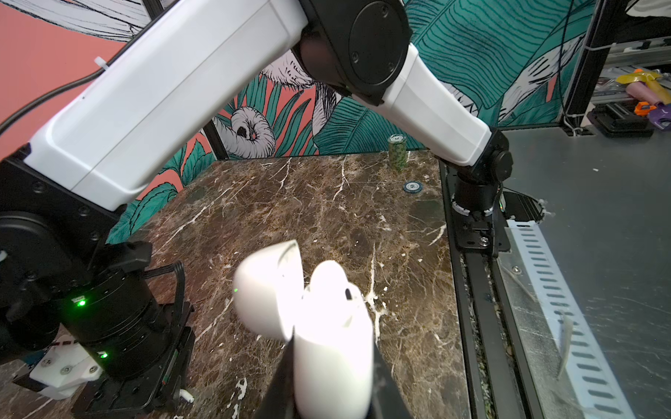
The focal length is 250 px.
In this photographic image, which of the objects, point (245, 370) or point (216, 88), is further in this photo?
point (245, 370)

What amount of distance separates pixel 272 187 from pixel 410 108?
1.514 ft

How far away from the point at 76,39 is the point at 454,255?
34.36 inches

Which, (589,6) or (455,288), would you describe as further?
(589,6)

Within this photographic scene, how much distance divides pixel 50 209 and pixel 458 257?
0.436 m

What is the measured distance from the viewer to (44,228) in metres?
0.137

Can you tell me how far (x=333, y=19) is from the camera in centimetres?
15.8

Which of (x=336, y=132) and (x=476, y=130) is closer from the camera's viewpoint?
(x=476, y=130)

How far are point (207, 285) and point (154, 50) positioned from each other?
38.1 centimetres

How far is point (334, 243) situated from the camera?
1.492 feet

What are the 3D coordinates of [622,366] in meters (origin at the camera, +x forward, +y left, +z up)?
(0.256, -0.285, -0.146)

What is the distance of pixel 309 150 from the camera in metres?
0.828

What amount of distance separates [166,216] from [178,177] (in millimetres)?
177

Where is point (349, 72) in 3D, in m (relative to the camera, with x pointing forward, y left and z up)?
(0.179, -0.010, 0.094)

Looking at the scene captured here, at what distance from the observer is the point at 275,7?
0.153m

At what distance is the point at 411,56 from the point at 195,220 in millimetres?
573

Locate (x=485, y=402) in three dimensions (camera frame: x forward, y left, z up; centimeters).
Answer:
(25.8, -15.1, -18.3)

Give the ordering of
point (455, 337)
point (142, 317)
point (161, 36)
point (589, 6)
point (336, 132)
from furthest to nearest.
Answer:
point (336, 132) > point (589, 6) > point (455, 337) > point (142, 317) > point (161, 36)

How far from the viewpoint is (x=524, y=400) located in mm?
256

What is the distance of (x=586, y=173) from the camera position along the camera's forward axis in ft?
1.529

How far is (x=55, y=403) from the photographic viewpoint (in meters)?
0.325

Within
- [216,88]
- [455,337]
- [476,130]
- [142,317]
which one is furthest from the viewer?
[476,130]

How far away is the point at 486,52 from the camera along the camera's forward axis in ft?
1.861
